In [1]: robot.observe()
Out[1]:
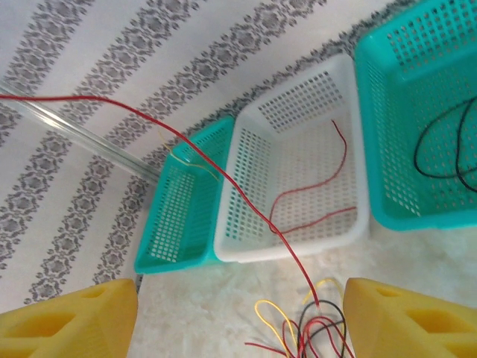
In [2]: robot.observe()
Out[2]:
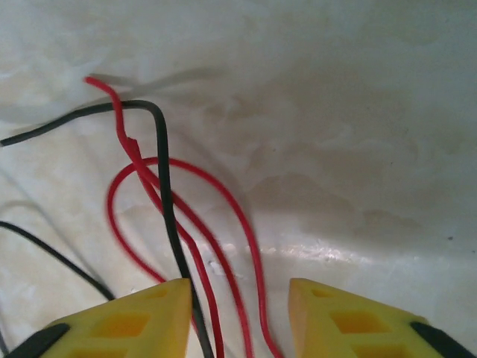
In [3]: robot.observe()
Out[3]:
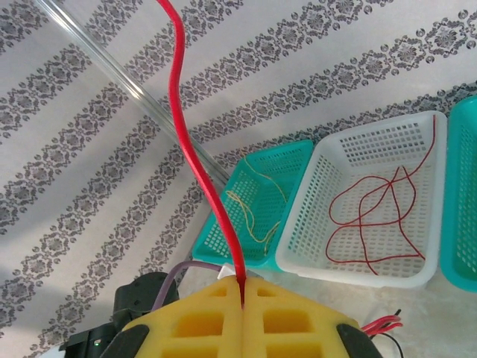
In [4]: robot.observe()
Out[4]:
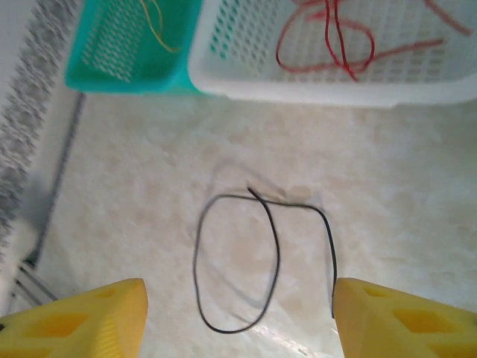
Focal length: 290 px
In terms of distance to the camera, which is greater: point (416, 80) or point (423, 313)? point (416, 80)
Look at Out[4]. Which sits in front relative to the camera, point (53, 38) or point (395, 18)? point (395, 18)
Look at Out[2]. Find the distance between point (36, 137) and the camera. around 14.0cm
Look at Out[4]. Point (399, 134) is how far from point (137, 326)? around 28.3cm
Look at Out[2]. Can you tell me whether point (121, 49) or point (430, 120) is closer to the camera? point (430, 120)
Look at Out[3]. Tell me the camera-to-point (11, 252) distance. around 66.2cm
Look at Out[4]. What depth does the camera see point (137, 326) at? around 8.5cm
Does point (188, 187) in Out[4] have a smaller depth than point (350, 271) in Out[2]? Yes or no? no
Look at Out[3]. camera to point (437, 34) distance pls around 49.2cm
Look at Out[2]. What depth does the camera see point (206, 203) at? around 12.3cm
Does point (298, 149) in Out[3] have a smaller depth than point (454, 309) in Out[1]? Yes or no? no
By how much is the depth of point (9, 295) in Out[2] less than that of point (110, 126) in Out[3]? 66.6cm
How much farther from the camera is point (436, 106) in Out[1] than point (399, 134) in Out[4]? 16.6cm
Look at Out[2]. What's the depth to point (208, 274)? around 13.3cm
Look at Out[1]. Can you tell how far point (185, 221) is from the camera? around 77.1cm
